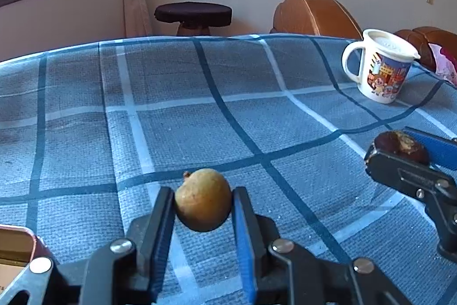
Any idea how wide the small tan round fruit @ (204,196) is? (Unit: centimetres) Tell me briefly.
In reality, the small tan round fruit @ (204,196) is 2.3 centimetres wide.
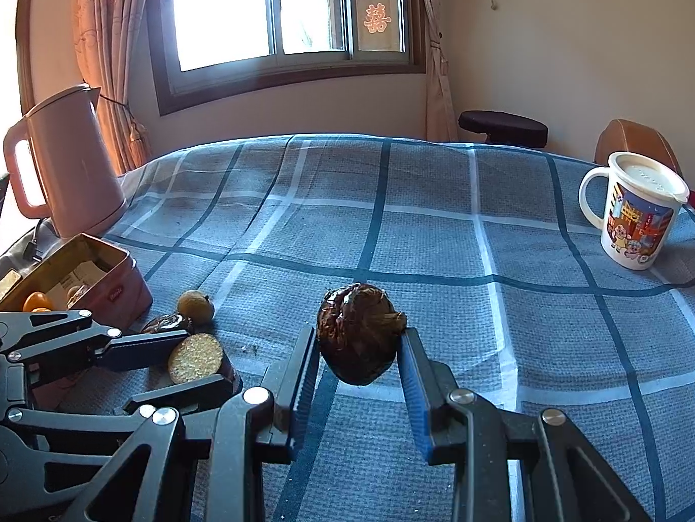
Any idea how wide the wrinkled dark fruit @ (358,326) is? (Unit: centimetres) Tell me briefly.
In reality, the wrinkled dark fruit @ (358,326) is 3.3 centimetres wide.
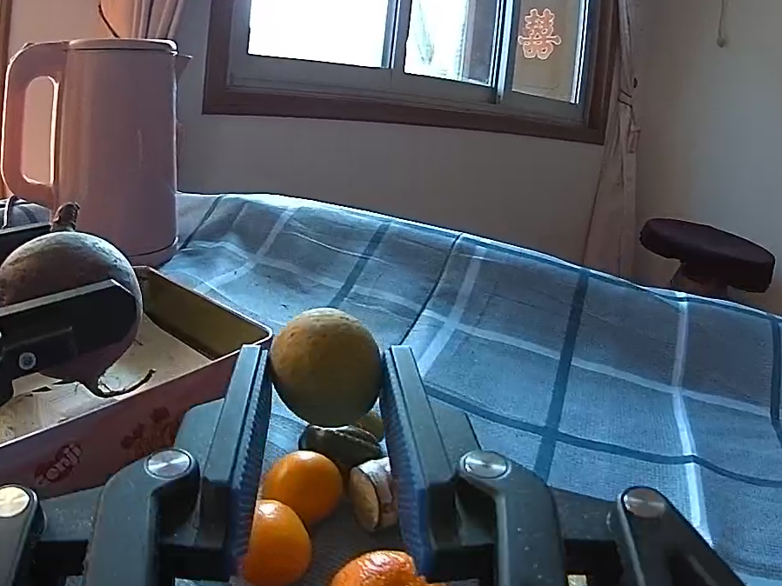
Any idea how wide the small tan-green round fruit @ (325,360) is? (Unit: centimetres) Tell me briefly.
In reality, the small tan-green round fruit @ (325,360) is 2.3 centimetres wide.
